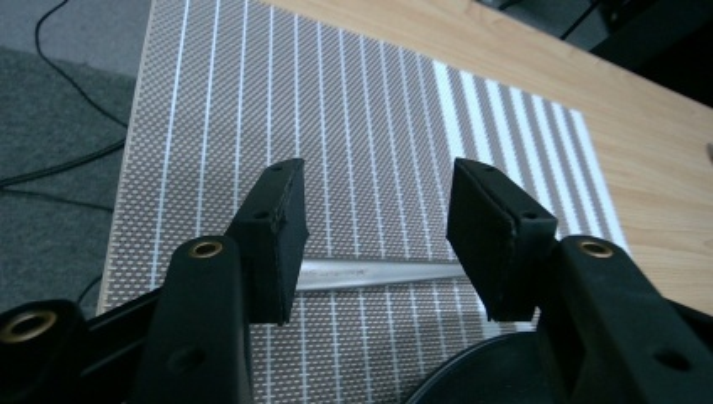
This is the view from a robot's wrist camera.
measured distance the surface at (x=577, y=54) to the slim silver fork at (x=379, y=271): 314 mm
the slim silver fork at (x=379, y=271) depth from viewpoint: 154 mm
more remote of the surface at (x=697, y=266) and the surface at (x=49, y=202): The surface at (x=49, y=202)
